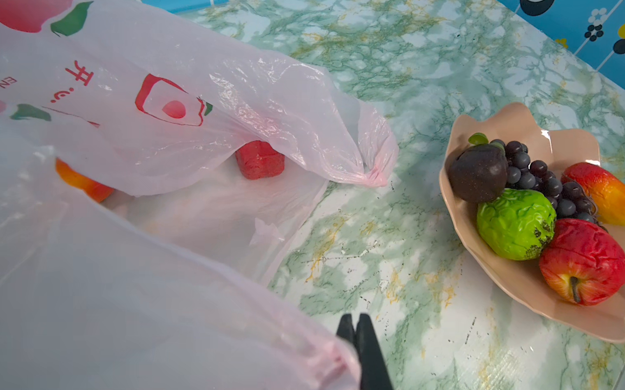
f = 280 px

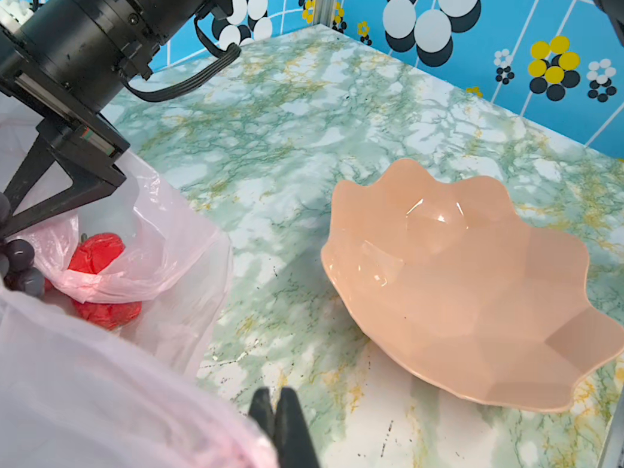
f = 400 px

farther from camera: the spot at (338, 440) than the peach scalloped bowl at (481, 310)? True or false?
False
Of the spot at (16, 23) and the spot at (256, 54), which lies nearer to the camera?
The spot at (16, 23)
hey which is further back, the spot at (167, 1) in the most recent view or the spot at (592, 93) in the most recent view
The spot at (592, 93) in the most recent view
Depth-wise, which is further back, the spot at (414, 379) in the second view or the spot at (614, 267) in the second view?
The spot at (614, 267) in the second view
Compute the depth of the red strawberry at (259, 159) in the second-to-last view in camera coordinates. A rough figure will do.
0.30 m
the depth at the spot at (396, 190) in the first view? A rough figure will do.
0.33 m
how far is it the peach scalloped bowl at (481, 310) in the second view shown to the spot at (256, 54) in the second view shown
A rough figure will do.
0.57 m
